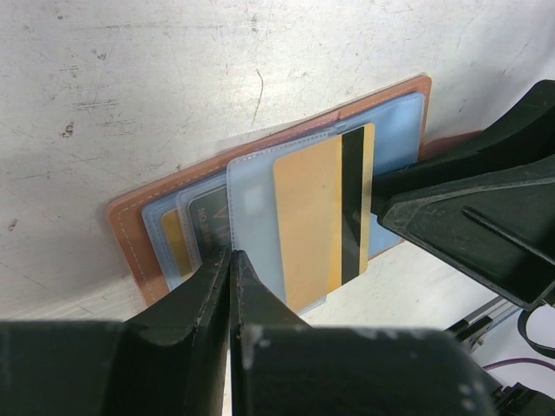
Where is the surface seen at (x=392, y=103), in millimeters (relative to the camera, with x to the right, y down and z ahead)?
(53, -49, 180)

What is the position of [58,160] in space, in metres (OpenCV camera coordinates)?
(-0.064, -0.014, 0.105)

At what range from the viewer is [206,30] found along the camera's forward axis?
11.3 centimetres

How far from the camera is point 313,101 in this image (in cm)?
15.3

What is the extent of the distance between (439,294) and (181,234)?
304 mm

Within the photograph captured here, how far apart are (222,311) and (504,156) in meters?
0.18

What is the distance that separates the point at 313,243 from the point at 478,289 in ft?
1.09

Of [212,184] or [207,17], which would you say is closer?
[207,17]

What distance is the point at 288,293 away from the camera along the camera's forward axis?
203 millimetres

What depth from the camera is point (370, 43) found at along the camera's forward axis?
0.16m

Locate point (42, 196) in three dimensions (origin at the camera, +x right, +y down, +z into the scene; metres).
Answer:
(-0.071, -0.004, 0.107)

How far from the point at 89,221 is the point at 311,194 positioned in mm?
96

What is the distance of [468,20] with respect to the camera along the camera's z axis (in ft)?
0.61

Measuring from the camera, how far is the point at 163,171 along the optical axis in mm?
128

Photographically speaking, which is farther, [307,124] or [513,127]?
[513,127]

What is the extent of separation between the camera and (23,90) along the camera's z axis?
0.09 m

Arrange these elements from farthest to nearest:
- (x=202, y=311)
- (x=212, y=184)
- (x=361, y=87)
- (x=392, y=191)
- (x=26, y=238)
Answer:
(x=392, y=191)
(x=361, y=87)
(x=212, y=184)
(x=26, y=238)
(x=202, y=311)

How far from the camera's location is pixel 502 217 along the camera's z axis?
176 mm

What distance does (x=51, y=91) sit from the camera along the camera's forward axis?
9.6 centimetres

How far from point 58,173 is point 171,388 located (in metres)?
0.09

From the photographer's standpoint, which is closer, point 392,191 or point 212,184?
point 212,184

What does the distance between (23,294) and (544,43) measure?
0.984 feet

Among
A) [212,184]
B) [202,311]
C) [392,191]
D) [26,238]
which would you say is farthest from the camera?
[392,191]
